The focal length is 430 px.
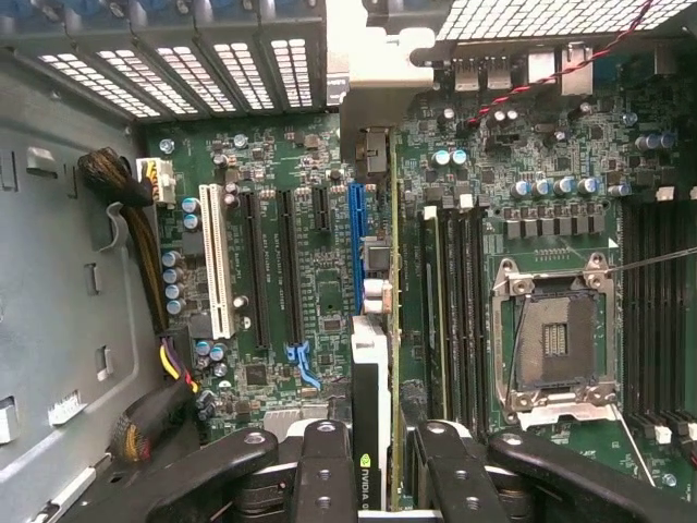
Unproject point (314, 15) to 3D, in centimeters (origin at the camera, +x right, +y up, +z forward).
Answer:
(-1.1, 8.1, 13.8)

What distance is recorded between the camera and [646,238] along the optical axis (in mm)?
255

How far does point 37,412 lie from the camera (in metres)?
0.149

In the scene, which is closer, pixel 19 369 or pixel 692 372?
pixel 19 369

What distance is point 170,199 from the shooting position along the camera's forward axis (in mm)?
237

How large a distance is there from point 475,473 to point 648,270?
0.240 m

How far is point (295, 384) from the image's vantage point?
0.257 metres

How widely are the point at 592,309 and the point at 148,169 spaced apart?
0.872ft

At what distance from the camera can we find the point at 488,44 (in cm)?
21.4

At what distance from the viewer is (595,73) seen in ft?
0.803

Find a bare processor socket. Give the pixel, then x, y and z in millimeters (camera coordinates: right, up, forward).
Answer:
[555,341], at (128, -46, 262)

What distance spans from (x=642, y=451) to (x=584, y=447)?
3.9cm

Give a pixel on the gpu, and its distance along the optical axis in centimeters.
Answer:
[369,376], 12.5 centimeters

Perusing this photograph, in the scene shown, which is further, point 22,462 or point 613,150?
point 613,150

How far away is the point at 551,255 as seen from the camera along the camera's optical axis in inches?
10.11

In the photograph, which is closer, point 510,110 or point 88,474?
point 88,474

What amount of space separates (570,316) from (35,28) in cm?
28.5

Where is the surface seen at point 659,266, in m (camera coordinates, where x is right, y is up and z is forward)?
(0.190, 0.000, 0.259)

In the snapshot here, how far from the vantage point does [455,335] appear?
0.257 m
